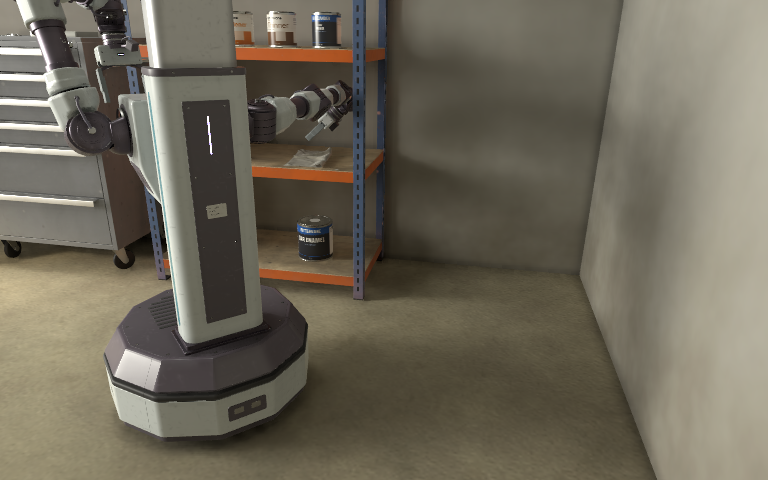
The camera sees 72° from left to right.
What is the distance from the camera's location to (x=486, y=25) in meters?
2.12

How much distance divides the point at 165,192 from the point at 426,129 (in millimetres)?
1350

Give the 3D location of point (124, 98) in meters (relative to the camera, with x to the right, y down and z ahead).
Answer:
(-0.615, -0.335, 1.261)

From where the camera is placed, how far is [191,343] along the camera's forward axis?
51.91 inches

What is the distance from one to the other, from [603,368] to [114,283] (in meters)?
1.93

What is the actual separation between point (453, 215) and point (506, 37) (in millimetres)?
774

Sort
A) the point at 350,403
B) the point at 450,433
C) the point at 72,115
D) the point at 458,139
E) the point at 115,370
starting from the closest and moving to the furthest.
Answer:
the point at 72,115, the point at 115,370, the point at 450,433, the point at 350,403, the point at 458,139

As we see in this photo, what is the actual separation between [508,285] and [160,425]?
1.49 metres

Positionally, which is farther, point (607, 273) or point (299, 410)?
point (607, 273)

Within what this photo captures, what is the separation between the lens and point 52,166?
7.123 feet

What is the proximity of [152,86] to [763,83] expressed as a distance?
116.8cm

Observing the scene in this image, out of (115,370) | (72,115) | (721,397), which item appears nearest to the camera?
(721,397)

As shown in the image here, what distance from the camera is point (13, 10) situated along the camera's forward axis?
245.8 cm

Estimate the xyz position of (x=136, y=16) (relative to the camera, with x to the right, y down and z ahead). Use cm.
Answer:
(-109.9, -99.2, 236.2)

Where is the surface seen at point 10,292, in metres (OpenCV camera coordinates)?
(-1.510, 0.212, 2.151)

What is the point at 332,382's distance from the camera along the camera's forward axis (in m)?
1.63

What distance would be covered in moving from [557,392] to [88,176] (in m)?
1.94

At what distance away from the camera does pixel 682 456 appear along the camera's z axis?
1154 millimetres

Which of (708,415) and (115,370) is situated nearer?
(708,415)

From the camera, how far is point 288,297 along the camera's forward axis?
2.15 meters

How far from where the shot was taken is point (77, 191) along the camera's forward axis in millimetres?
2191

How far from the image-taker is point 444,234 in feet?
8.05

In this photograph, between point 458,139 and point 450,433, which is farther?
point 458,139
